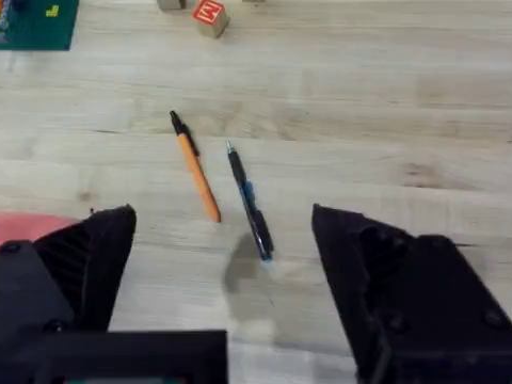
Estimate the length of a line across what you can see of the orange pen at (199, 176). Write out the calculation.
Physical size ≈ 14.5 cm
Endpoints: (175, 112), (217, 222)
Size in the image = √((217 - 175)² + (222 - 112)²) = 118 px
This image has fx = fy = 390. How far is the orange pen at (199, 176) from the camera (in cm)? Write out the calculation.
Depth = focal length × physical size / size in the image = 390 × 14.5 / 118 = 47.9 cm
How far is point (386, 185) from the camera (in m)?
0.421
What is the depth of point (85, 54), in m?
0.517
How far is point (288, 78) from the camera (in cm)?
46.5
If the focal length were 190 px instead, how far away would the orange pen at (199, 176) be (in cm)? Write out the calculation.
Depth = focal length × physical size / size in the image = 190 × 14.5 / 118 = 23.3 cm
